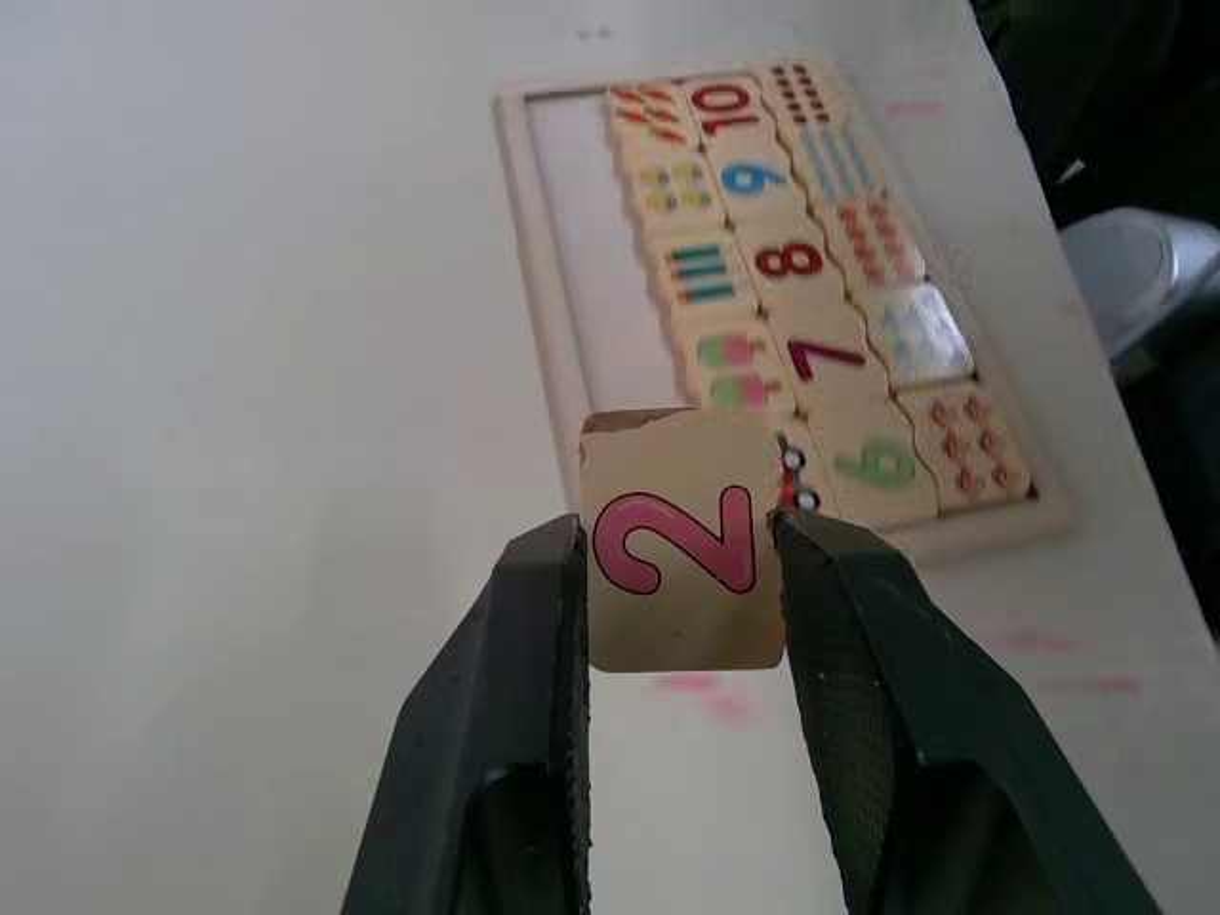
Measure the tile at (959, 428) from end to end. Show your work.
True span: about 3.5 cm
Endpoints: (943, 388), (990, 502)
Span in the image = sqrt((990 - 943)^2 + (502 - 388)^2) = 123 px
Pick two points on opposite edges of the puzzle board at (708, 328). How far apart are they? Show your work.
True span: about 13.3 cm
Endpoints: (539, 359), (954, 283)
Span in the image = sqrt((954 - 539)^2 + (359 - 283)^2) = 422 px
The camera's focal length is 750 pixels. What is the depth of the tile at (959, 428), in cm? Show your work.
Distance from the camera = focal length * true span / span in the image = 750 * 3.5 / 123 = 21.3 cm
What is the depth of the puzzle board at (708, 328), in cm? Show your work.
Distance from the camera = focal length * true span / span in the image = 750 * 13.3 / 422 = 23.6 cm
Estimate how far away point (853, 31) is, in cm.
29.9
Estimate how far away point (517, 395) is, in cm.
21.3
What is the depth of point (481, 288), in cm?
23.0
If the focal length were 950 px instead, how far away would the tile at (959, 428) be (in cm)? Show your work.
Distance from the camera = focal length * true span / span in the image = 950 * 3.5 / 123 = 27.0 cm
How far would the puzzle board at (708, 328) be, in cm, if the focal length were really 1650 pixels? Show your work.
Distance from the camera = focal length * true span / span in the image = 1650 * 13.3 / 422 = 52.0 cm
